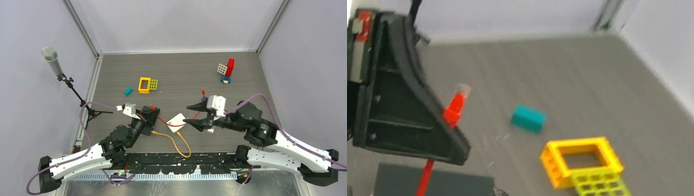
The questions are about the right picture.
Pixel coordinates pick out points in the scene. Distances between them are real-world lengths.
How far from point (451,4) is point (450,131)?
0.581 m.
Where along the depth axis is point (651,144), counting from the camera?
0.762 m.
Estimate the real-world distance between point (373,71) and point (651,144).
0.577 m.
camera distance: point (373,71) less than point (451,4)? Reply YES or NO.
YES.
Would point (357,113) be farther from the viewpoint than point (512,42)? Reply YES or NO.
NO.
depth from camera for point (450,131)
0.316 m.
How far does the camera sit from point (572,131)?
0.731 m.
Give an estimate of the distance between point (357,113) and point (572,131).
0.483 m.
